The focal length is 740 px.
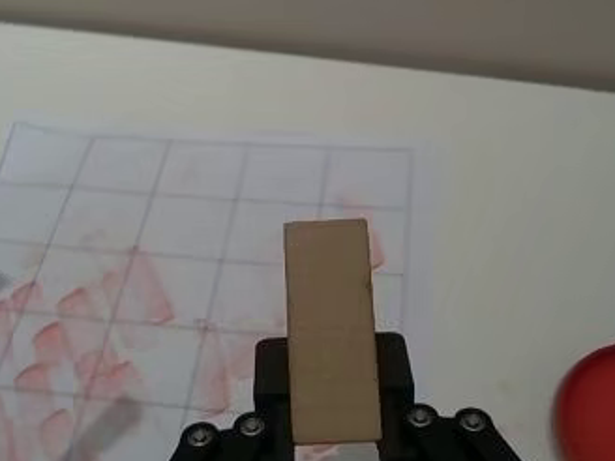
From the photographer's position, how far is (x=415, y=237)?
325mm

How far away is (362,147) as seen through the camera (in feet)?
1.153

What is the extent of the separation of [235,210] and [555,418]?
159mm

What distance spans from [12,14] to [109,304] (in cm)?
21.2

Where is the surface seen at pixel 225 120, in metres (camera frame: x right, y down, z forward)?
(-0.040, -0.055, 0.364)

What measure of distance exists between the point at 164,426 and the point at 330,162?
0.455ft

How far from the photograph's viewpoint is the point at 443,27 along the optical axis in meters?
0.359

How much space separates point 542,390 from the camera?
28.7 centimetres

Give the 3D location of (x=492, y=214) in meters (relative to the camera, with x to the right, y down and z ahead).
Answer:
(0.082, -0.007, 0.327)

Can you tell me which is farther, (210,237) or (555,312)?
(210,237)

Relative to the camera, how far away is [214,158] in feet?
1.157

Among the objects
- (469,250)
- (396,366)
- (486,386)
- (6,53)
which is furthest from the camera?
(6,53)

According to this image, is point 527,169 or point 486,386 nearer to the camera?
point 486,386

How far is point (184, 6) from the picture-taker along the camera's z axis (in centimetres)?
39.0

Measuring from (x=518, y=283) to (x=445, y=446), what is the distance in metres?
0.175

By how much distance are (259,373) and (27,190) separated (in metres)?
0.225

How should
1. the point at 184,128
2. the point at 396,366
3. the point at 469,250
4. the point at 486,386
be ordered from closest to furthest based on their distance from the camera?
the point at 396,366
the point at 486,386
the point at 469,250
the point at 184,128

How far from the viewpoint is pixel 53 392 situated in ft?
0.978

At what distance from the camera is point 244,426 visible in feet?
0.503

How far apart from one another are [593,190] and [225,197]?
0.165 meters

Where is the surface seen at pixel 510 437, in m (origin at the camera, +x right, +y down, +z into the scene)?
(0.076, 0.077, 0.280)

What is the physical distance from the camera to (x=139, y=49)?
39.1cm
